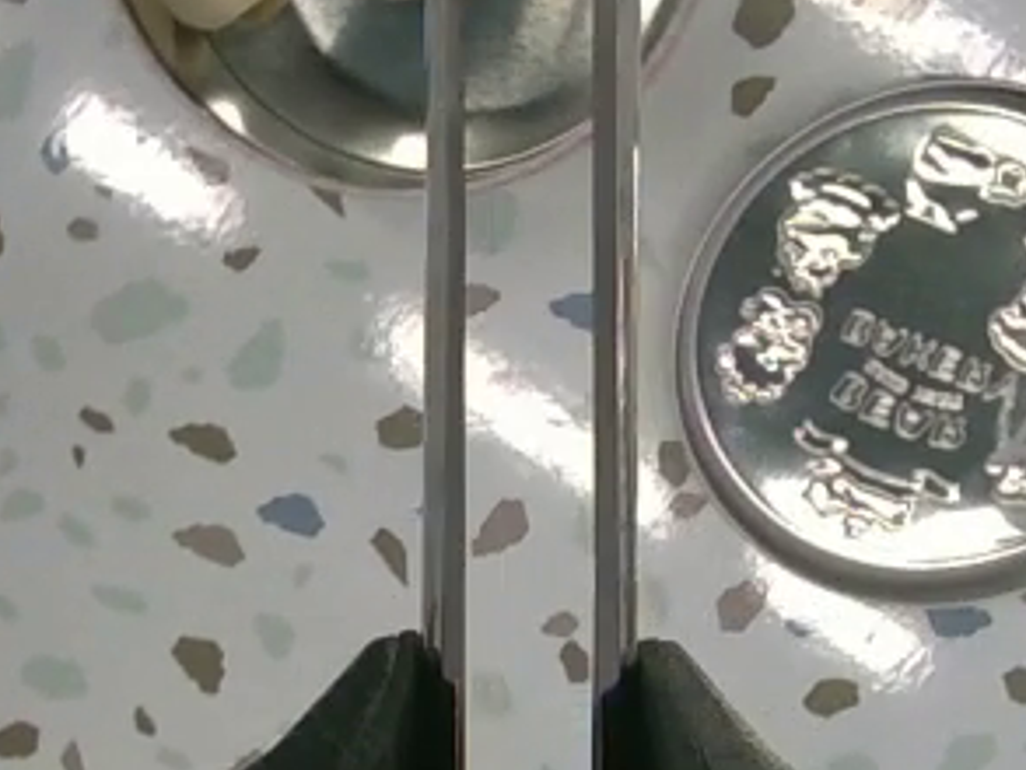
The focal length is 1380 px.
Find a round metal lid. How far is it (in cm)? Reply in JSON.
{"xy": [947, 316], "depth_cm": 36.2}
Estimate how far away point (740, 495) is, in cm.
38.0
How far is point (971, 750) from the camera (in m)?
0.40
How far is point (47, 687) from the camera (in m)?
0.42
